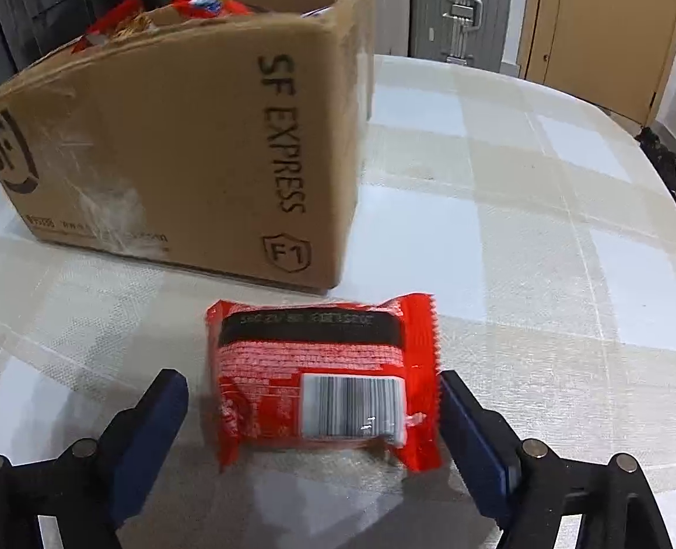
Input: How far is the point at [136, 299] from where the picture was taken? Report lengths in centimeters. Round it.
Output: 15 centimeters or so.
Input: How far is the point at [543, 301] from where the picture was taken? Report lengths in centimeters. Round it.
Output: 14 centimeters or so.
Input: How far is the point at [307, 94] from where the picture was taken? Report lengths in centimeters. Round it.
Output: 8 centimeters or so.
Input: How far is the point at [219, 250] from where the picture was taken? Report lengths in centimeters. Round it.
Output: 14 centimeters or so.
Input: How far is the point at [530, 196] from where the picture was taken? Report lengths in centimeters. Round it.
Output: 19 centimeters or so.
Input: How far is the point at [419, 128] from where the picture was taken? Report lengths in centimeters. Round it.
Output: 23 centimeters or so.
